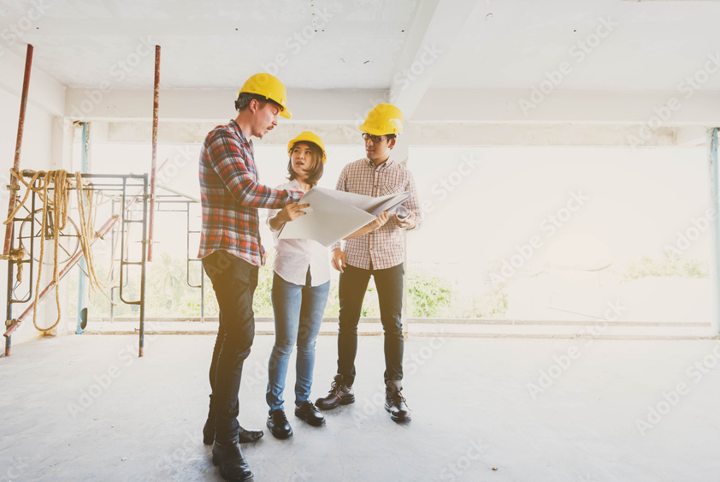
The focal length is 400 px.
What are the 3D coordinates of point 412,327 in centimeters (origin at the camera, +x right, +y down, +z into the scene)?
(66, 111, 518)

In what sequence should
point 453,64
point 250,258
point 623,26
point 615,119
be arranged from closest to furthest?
point 250,258
point 623,26
point 453,64
point 615,119

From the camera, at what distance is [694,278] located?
1160 centimetres

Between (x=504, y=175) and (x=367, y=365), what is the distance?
732 centimetres

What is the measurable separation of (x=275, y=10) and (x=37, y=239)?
11.3 ft

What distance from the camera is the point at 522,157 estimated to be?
8.45 meters

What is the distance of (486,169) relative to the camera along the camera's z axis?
9096mm

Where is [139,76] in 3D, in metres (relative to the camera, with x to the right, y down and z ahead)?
(-2.42, -1.80, 4.12)

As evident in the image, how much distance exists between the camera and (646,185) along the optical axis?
1025 cm

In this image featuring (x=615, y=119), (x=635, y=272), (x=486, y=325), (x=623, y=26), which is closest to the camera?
(x=623, y=26)

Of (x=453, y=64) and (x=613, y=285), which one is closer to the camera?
(x=453, y=64)

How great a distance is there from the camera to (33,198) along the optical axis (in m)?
3.35

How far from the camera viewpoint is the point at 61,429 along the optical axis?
1.90 m

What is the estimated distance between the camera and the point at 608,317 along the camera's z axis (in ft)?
24.3

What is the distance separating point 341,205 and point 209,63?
3293mm

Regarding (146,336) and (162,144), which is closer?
(146,336)

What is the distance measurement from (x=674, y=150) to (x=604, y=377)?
204 inches

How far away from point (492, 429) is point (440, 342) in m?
2.25

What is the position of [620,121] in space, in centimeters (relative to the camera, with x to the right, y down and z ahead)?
(306, -142, 486)

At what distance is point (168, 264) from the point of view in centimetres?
821

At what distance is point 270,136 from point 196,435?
429 centimetres

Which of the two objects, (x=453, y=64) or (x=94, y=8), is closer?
(x=94, y=8)

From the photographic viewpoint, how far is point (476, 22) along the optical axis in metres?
3.30
